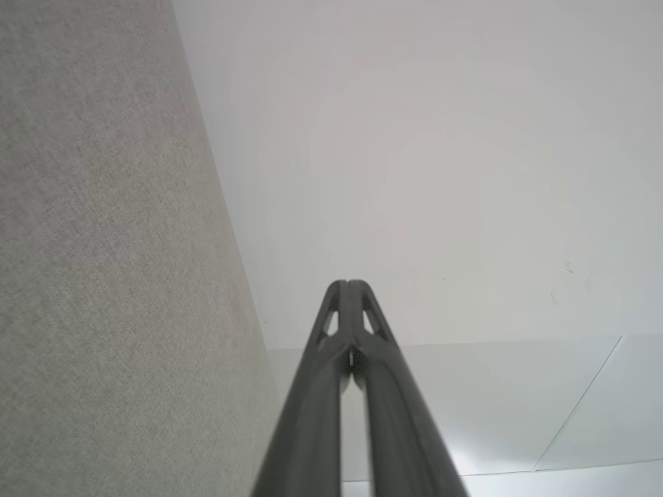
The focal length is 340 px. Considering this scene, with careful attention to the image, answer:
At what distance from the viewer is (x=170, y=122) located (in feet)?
0.94

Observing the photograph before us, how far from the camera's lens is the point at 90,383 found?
192mm

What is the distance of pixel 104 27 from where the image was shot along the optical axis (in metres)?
0.21

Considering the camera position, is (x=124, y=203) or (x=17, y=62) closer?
(x=17, y=62)

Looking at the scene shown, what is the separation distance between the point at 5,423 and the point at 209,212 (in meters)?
0.24

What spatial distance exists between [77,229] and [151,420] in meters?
0.14

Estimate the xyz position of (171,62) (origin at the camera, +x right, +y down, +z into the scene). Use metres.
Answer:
(-0.142, -0.165, 0.298)

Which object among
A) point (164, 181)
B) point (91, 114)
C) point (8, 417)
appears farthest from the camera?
point (164, 181)

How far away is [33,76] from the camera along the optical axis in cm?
15.9

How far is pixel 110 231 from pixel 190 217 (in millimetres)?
107

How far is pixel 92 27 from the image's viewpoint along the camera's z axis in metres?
0.20

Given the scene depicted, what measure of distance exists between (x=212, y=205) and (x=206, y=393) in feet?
0.62

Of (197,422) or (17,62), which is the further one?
(197,422)

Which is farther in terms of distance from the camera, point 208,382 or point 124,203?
point 208,382

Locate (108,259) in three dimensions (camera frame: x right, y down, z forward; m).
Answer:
(-0.133, 0.006, 0.207)

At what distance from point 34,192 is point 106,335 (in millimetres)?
89

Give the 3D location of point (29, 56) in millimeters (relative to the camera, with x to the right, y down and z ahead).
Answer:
(-143, -90, 156)

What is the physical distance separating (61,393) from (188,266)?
0.15 metres

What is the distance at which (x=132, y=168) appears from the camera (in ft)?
0.77

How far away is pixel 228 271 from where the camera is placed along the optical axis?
1.367 ft

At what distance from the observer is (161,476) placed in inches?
10.08

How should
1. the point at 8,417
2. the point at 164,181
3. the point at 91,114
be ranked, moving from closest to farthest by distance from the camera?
the point at 8,417 < the point at 91,114 < the point at 164,181

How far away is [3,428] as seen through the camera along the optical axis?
0.480ft
